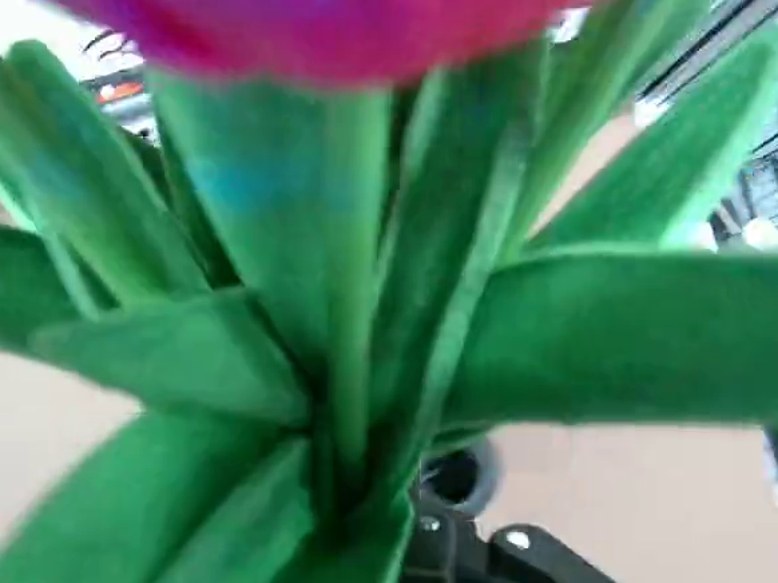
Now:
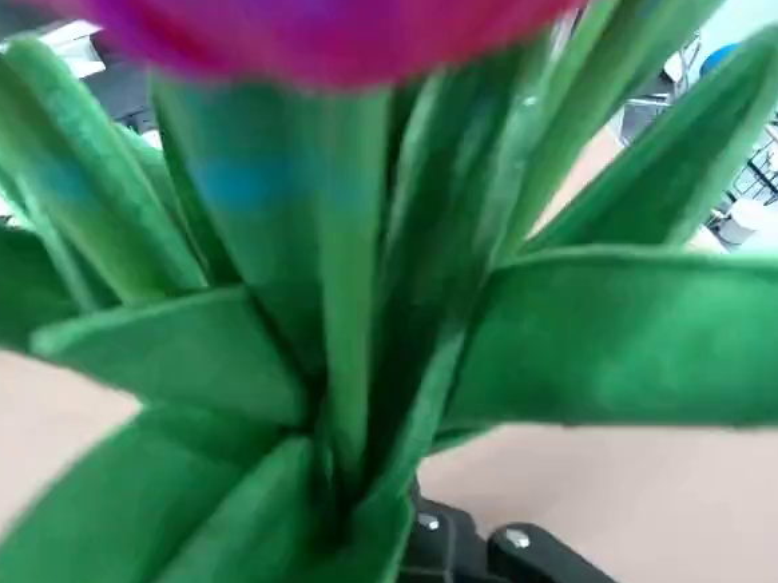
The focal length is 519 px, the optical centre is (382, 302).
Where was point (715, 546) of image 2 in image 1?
[629, 492]
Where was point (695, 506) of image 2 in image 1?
[627, 465]
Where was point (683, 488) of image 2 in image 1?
[624, 452]
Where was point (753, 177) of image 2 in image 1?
out of view
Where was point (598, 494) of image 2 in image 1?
[567, 440]
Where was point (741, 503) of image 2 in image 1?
[656, 471]
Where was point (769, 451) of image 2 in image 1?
[689, 444]
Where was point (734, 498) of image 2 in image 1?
[654, 467]
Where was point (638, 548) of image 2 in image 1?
[580, 481]
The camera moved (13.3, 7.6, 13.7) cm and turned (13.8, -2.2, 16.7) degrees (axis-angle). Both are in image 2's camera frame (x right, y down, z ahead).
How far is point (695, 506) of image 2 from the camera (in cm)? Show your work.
Same point in image 1: (627, 465)
Lens distortion: small
Corrected for the turn = (627, 465) rotated by (-13.8, 2.2, -16.7) degrees = (737, 526)
Parallax in x = 737 - 695 = 42 px
Pixels from centre = 737 - 382 = 355 px
Depth = (focal length · move right - pixels from centre · move ahead) / parallax = (519 · 13.3 - 355 · 13.7) / 42 = (6902.7 - 4863.5) / 42 = 2039.2 / 42 = 48.6 cm
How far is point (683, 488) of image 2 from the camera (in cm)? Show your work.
Same point in image 1: (624, 452)
Lens distortion: small
Corrected for the turn = (624, 452) rotated by (-13.8, 2.2, -16.7) degrees = (728, 512)
Parallax in x = 728 - 683 = 45 px
Pixels from centre = 728 - 382 = 346 px
Depth = (focal length · move right - pixels from centre · move ahead) / parallax = (519 · 13.3 - 346 · 13.7) / 45 = (6902.7 - 4740.2) / 45 = 2162.5 / 45 = 48.1 cm
